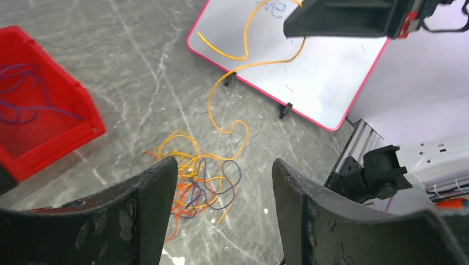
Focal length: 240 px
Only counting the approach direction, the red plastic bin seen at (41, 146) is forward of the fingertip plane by 9 cm.
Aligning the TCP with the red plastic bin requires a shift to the left.
